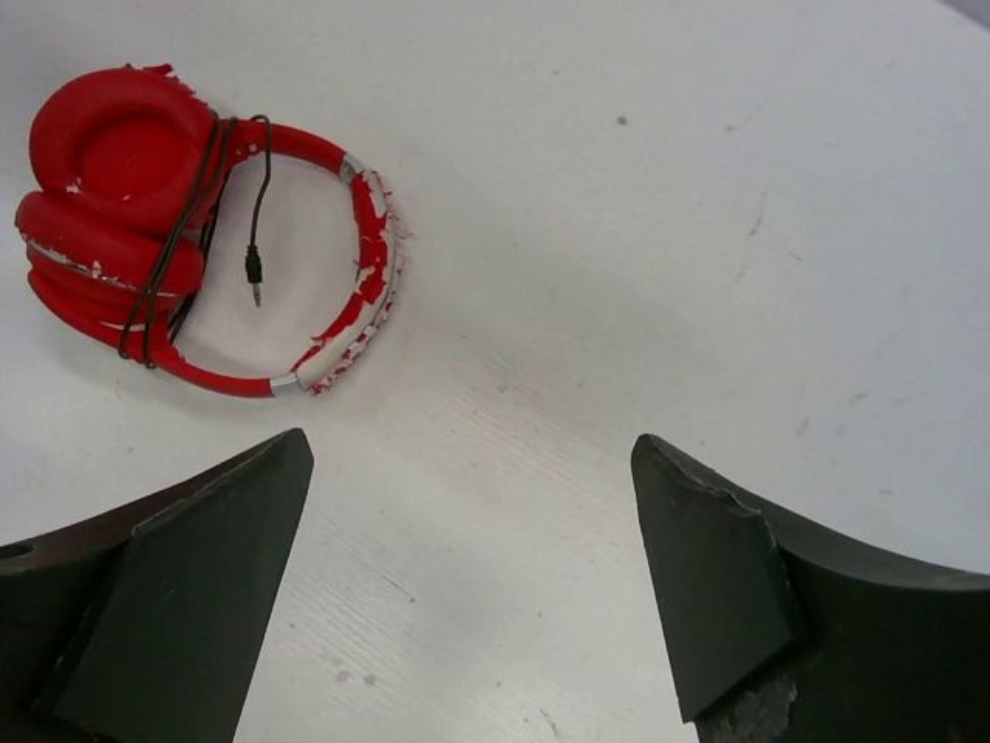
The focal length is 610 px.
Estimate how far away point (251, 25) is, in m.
0.40
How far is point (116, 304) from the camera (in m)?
0.30
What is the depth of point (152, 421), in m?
0.35
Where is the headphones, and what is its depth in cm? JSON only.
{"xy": [135, 158], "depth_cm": 31.3}
